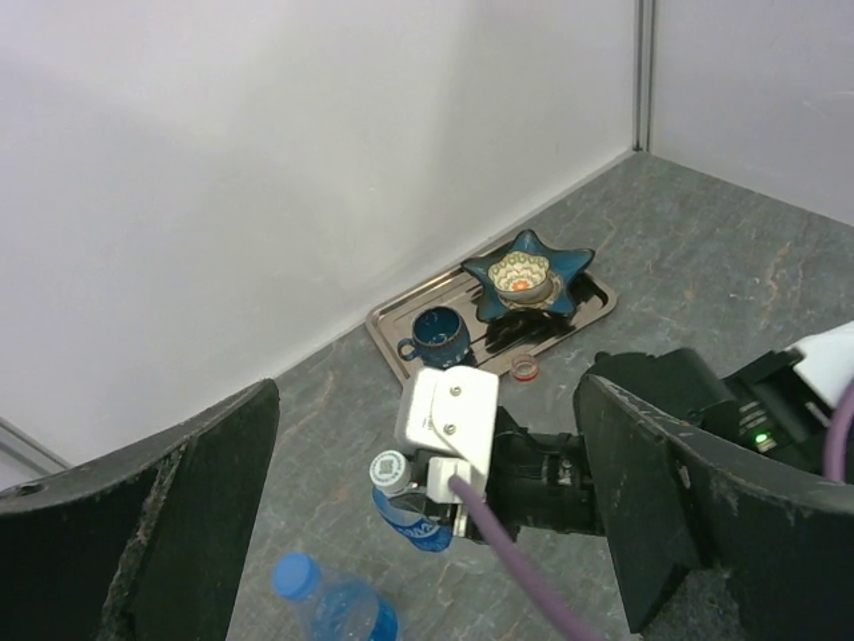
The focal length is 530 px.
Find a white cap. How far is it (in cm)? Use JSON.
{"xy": [390, 468], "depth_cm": 39.5}
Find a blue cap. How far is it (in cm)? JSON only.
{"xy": [298, 573], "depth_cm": 39.2}
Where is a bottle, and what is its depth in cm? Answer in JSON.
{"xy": [336, 606], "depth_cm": 41.8}
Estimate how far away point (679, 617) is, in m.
0.090
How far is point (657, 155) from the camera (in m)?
1.077
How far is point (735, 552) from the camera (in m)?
0.073
